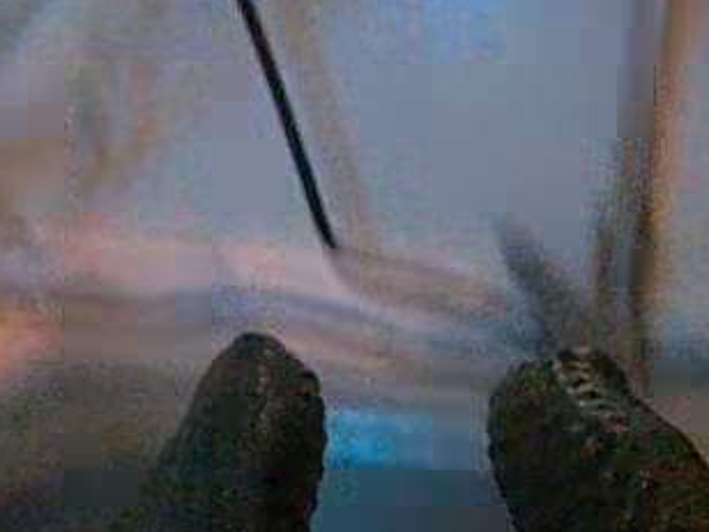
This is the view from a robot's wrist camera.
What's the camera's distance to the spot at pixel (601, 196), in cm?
42.2 cm

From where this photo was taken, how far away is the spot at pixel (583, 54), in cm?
40.8 cm

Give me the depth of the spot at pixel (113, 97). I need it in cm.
47.4 cm

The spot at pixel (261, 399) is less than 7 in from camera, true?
Yep

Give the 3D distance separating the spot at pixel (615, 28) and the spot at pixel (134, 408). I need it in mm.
267 mm

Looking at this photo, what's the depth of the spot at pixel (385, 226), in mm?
458 mm

